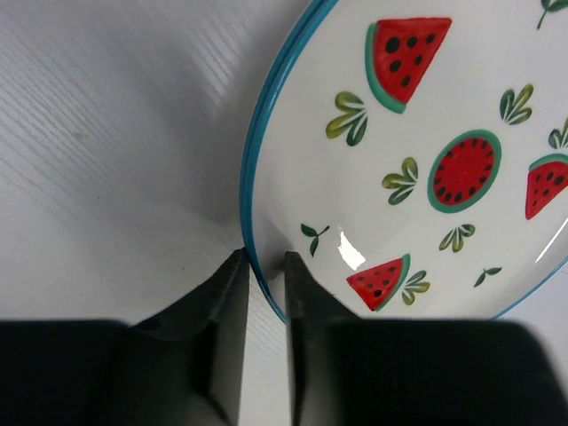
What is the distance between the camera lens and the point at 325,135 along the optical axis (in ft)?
0.45

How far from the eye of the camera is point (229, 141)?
139mm

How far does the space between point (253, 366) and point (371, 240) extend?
104 millimetres

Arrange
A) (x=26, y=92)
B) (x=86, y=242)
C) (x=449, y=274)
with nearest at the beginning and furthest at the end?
(x=26, y=92) < (x=86, y=242) < (x=449, y=274)

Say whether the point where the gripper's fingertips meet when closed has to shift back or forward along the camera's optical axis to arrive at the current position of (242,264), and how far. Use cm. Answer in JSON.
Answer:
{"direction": "back", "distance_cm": 2.2}

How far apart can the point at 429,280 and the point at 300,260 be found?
0.12 m

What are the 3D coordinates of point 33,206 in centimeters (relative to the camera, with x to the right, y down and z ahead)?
(-9.1, -0.5, 12.6)

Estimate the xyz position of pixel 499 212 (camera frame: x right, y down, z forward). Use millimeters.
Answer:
(127, -4, 200)

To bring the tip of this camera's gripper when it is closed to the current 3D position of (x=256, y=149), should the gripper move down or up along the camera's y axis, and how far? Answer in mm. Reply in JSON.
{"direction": "up", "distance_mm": 42}

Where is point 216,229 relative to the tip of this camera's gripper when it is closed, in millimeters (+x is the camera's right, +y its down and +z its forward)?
(-23, -12, 6)

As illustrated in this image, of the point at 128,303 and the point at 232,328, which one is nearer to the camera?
the point at 232,328

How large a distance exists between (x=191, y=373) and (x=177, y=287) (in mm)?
116

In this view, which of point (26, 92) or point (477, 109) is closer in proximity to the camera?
point (26, 92)

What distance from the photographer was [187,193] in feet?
0.47

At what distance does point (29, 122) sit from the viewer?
0.375 ft

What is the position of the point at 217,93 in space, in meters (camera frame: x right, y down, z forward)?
(-0.023, -0.047, 0.129)

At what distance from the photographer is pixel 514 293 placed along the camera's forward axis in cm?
25.2

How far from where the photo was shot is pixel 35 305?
14.4 centimetres

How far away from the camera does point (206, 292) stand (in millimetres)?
97

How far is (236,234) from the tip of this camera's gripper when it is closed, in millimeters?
20

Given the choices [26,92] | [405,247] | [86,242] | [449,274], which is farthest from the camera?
[449,274]

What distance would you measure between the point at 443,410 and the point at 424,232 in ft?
0.55

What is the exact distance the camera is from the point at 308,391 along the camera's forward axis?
0.06 meters

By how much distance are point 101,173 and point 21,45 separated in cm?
4.5

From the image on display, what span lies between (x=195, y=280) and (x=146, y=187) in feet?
0.17

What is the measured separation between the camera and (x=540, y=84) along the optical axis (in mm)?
159
